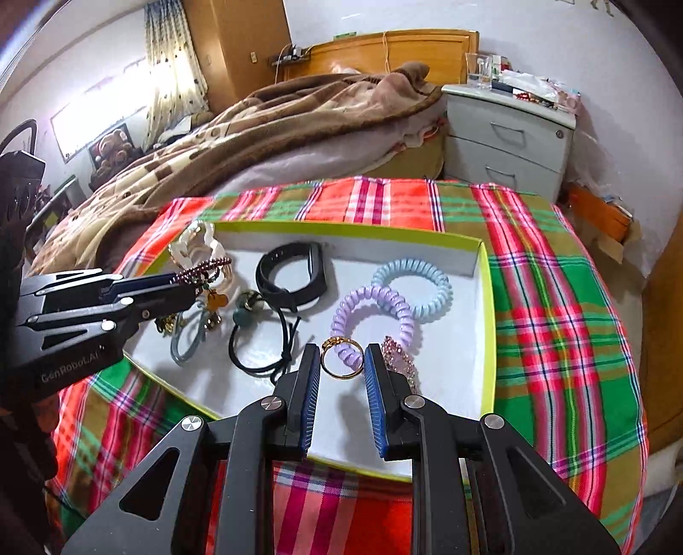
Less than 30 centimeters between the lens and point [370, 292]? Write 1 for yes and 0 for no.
1
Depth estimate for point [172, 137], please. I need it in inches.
64.5 inches.
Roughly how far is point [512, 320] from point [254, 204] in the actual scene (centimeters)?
29.7 centimeters.
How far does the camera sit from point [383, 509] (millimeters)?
94 millimeters.
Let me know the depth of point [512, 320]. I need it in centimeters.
15.3 centimeters.
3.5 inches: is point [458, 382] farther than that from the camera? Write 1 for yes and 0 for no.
1
